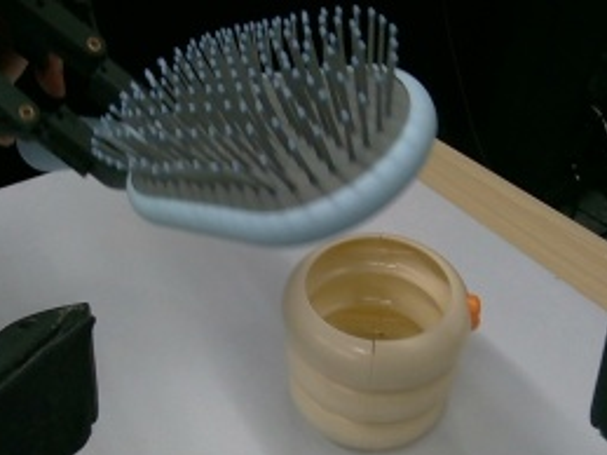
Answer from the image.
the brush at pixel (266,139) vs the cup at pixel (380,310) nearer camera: the brush
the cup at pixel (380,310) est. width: 9.6 cm
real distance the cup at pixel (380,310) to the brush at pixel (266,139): 19.9 cm
